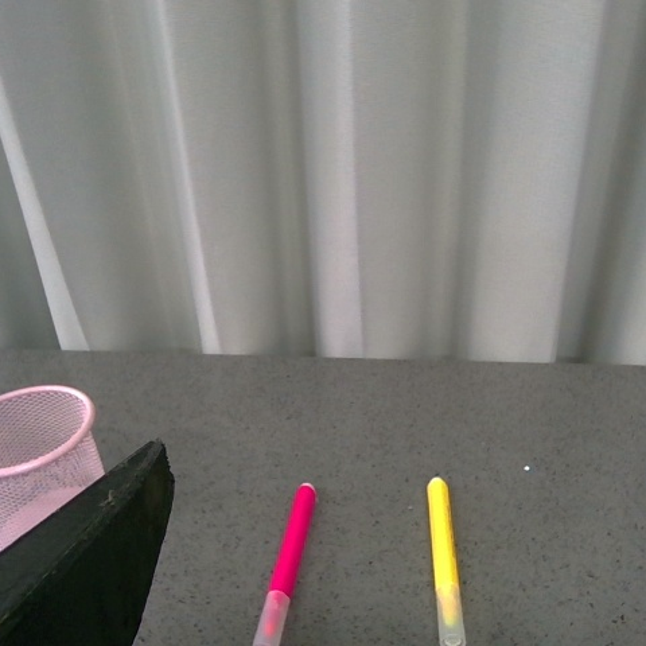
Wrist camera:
### fingertips to the pink pen at [277, 599], forward component along the gripper's axis only (millimetres)?
152 mm.

### Would the gripper have to move left or right to meet the pink pen at [277, 599]?
Left.

### Tell me whether the hand should shift up or down, as the wrist camera sees it, to point at the pink pen at [277, 599].
Down.

